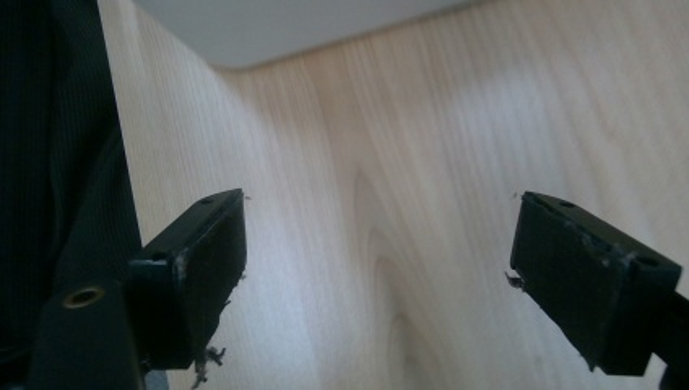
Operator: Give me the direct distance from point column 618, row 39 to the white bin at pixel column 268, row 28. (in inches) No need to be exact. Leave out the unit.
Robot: 7
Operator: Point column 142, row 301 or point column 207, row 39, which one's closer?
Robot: point column 142, row 301
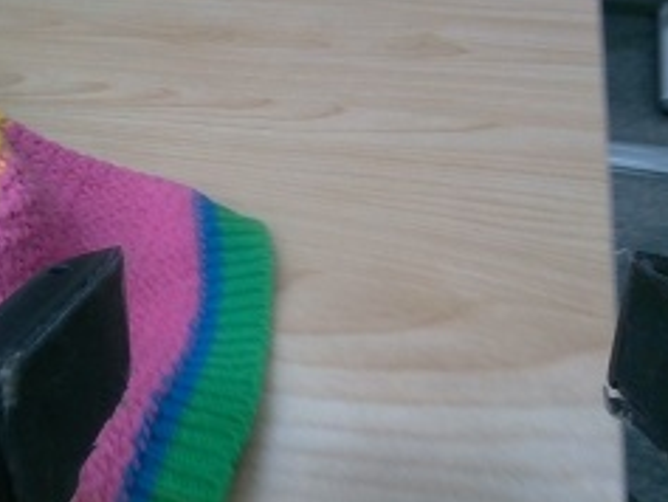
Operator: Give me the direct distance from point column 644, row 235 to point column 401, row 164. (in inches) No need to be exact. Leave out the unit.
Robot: 40
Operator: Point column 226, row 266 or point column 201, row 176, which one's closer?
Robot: point column 226, row 266
